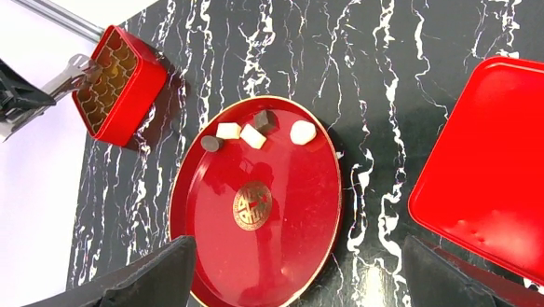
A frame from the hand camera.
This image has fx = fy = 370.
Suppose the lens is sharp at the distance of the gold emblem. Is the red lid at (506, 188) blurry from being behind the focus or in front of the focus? In front of the focus.
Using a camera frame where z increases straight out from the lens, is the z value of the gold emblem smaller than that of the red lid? No.
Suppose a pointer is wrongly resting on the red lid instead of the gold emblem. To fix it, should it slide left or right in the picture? Left.
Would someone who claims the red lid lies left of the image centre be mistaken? Yes.
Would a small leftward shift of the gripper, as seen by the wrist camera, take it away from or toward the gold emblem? Toward.
